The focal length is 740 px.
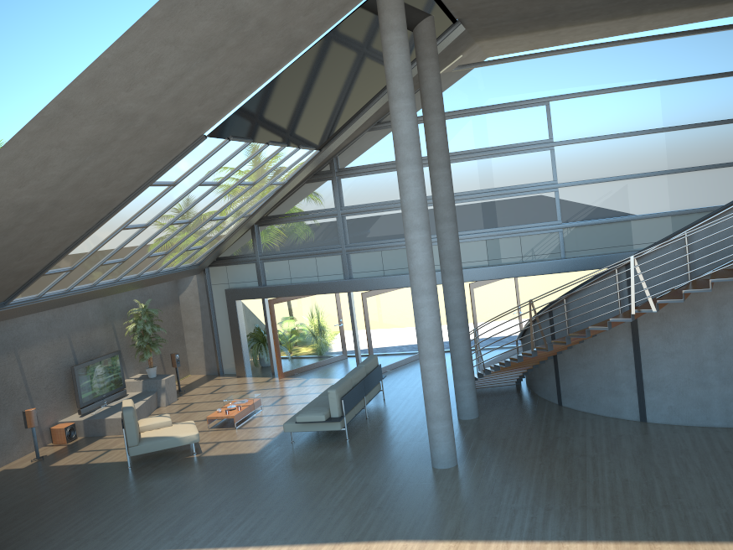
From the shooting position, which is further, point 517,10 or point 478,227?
point 478,227

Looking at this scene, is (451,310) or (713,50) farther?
(713,50)

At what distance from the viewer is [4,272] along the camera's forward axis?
447 inches

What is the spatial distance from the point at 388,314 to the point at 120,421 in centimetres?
640

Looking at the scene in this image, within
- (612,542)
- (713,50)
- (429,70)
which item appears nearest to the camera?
(612,542)

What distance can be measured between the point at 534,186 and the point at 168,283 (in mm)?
9740

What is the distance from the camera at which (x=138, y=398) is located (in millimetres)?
16404

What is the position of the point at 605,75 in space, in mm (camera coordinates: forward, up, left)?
(15649, 4226, -5072)

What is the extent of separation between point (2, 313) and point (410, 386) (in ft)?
26.2

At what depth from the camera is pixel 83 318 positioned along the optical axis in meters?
16.3

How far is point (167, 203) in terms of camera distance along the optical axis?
42.5ft

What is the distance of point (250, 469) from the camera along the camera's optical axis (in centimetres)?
1185

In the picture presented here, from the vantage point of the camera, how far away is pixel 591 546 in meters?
7.92

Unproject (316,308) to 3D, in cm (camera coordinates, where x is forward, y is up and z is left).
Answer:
(1909, -85, 129)

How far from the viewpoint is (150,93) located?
352 inches

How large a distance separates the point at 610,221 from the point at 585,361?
464cm

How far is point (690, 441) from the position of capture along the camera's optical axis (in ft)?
34.7

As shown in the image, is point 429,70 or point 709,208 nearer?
point 429,70

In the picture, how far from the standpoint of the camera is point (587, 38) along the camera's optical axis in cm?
1691

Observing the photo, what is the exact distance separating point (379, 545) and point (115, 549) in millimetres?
3431

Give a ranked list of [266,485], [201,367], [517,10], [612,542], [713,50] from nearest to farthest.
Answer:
[612,542] < [266,485] < [517,10] < [713,50] < [201,367]

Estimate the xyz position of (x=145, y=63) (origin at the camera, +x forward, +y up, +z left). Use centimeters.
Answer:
(823, 233, 244)

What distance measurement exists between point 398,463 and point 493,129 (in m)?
8.14
